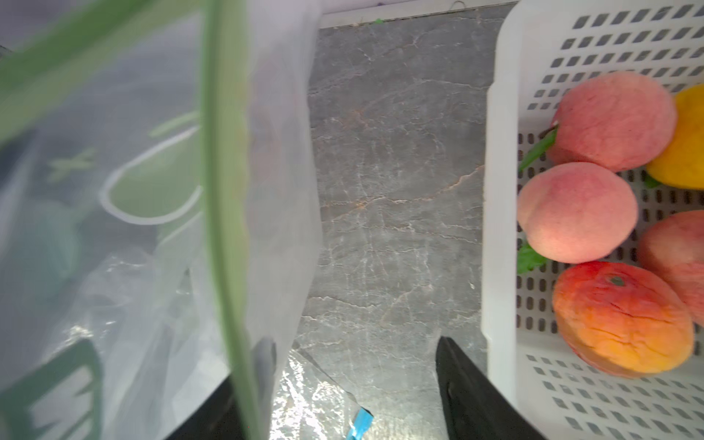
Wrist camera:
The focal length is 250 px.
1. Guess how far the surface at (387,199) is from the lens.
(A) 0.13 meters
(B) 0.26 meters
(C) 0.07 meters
(B)
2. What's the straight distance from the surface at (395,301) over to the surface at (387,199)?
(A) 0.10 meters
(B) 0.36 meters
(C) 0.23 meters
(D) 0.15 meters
(A)
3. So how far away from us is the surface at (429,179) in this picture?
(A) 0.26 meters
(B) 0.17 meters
(A)
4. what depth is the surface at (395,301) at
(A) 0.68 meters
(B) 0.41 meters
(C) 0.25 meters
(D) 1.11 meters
(C)
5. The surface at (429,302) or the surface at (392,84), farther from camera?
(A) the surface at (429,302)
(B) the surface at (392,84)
(B)
